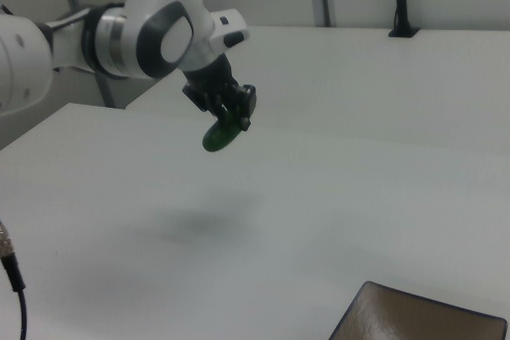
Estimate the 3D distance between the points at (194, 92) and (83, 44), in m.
0.254
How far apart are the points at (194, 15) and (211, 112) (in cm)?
23.5
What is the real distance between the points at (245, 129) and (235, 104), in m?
0.060
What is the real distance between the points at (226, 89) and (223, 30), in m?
0.112
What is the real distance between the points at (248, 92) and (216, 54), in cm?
9.2
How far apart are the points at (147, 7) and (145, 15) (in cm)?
1.1
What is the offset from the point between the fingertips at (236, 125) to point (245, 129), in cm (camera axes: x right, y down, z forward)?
1.6, 0.7, -2.3
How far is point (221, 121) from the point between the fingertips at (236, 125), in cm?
3.0
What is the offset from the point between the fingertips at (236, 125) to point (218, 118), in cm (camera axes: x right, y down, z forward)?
-3.2, -1.2, -1.5
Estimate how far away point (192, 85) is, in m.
1.020
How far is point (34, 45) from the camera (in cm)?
66.3
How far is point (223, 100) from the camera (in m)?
1.048
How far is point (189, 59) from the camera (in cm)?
95.6
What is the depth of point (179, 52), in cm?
87.3
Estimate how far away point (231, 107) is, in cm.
106.2
